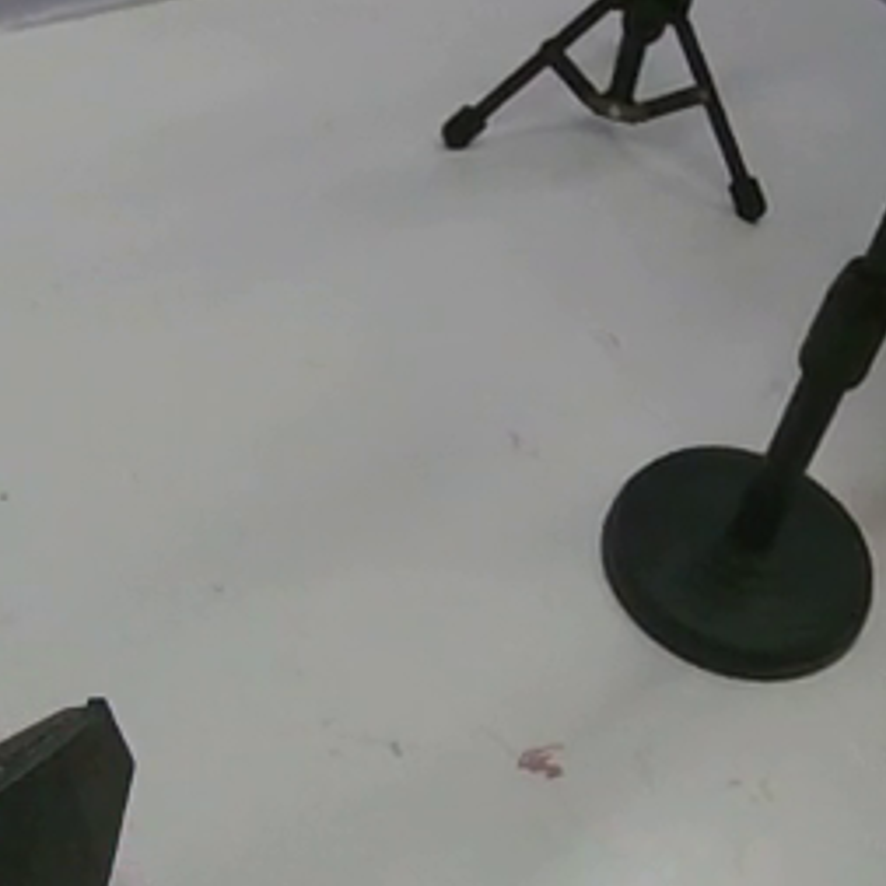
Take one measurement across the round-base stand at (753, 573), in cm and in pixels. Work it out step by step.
Real size ~ 10.7 cm
Endpoints: (613, 507), (863, 625)
Size in the image = sqrt((863 - 613)**2 + (625 - 507)**2) = 276 px
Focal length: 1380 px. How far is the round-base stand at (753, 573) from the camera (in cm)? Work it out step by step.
Distance = focal length * real size / size in the image = 1380 * 10.7 / 276 = 53.5 cm
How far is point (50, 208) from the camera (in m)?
0.597
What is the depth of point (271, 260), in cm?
60.7
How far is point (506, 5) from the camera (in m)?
0.790
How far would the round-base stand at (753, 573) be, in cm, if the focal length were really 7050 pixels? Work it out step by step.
Distance = focal length * real size / size in the image = 7050 * 10.7 / 276 = 273.3 cm
